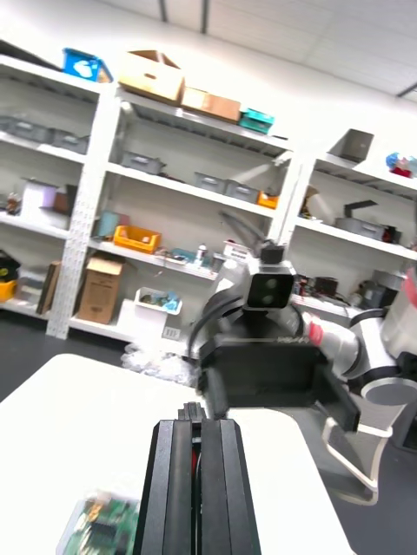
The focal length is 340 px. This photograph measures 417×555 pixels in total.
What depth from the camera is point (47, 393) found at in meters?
0.793

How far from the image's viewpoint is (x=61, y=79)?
7.427 feet

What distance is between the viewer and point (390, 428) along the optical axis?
3.827 ft

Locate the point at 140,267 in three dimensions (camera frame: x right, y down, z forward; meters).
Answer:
(-0.522, -0.069, 2.730)

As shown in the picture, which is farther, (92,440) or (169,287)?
(169,287)

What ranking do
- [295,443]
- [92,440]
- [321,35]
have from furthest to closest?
[321,35] > [295,443] > [92,440]

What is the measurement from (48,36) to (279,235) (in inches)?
91.94

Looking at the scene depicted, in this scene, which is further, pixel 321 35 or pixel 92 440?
pixel 321 35

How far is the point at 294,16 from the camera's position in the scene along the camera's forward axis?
7.245ft

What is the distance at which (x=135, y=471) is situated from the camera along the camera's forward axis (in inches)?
25.10

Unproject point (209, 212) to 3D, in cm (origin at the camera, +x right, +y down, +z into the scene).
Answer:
(3.4, -51.0, 274.4)

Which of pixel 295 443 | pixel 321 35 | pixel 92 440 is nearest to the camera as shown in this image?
pixel 92 440

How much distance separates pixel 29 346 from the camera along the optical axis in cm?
224.6

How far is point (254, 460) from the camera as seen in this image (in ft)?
2.496

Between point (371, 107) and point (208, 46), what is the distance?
1.380 m

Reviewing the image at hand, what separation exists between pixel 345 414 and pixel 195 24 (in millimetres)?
3040

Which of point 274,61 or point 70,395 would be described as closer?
point 70,395

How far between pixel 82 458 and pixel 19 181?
100.26 inches

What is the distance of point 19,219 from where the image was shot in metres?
2.438

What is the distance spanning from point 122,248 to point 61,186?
28.52 inches

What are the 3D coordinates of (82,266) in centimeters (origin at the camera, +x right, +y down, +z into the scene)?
(-88.3, -6.8, 243.4)

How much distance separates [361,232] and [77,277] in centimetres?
208.5

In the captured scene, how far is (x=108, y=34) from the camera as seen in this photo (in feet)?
8.529
